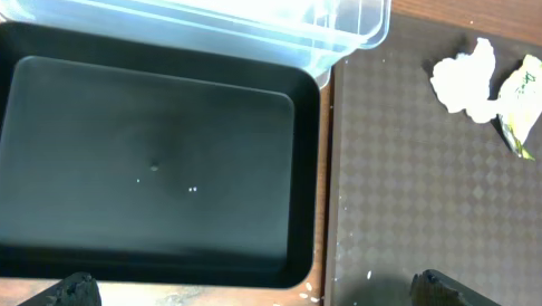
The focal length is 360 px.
From where the picture was taken, pixel <289, 295> is about 12.6 inches away.
From where the picture was taken, pixel <221, 179> is about 12.7 inches away.
From where the picture was taken, pixel <168, 250> is about 11.8 inches away.
From where the picture was taken, pixel <96, 191> is about 11.5 inches away.
